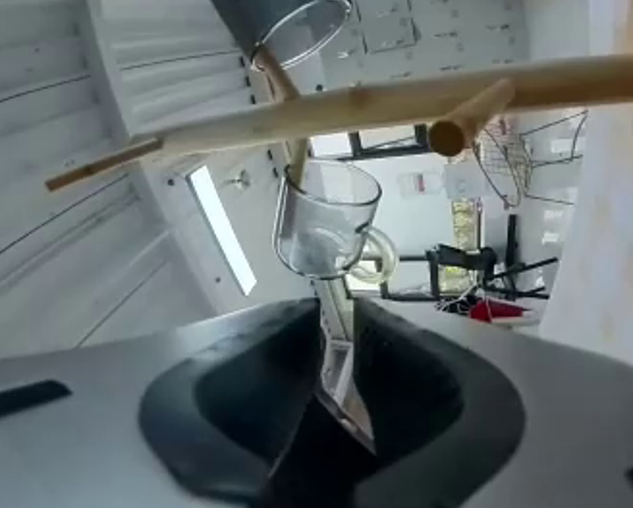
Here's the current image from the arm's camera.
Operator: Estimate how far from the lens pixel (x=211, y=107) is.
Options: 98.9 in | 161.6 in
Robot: 98.9 in
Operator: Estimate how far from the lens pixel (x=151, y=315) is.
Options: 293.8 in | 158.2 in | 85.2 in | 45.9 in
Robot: 85.2 in
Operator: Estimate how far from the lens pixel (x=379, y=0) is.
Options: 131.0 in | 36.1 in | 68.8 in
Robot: 68.8 in
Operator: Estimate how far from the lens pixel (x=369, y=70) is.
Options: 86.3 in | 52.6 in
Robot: 86.3 in
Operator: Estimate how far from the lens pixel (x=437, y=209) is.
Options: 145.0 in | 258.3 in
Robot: 145.0 in
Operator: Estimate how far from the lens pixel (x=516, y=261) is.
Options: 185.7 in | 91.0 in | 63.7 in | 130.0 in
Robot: 130.0 in
